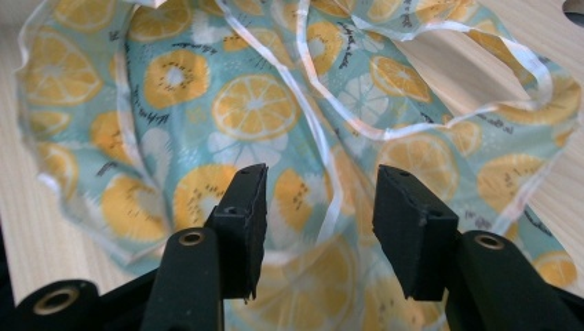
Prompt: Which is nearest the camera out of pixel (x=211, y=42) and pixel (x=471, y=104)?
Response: Pixel (x=211, y=42).

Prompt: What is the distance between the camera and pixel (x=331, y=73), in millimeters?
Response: Approximately 235 mm.

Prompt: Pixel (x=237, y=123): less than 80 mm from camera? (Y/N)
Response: N.

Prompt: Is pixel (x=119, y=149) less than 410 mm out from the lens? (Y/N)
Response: Y.

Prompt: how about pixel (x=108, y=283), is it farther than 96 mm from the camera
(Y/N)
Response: Y.

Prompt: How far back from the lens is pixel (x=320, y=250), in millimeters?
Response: Approximately 150 mm.

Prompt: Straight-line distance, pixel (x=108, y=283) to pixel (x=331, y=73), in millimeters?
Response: Approximately 218 mm.

